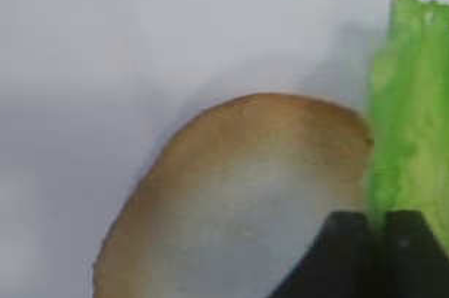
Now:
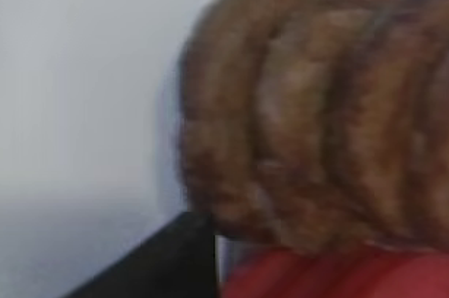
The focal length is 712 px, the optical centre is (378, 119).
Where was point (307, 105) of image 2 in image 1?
out of view
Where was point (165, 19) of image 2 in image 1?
out of view
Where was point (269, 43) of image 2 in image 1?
out of view
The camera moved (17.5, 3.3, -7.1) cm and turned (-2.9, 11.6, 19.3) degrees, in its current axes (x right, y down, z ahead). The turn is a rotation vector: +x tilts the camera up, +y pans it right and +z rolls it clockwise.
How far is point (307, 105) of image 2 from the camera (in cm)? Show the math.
Match in image 1: out of view, so can't triangulate
Depth by eye ≈ 20.2 cm
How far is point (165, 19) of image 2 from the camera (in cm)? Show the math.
Match in image 1: out of view, so can't triangulate
Depth by eye ≈ 27.0 cm
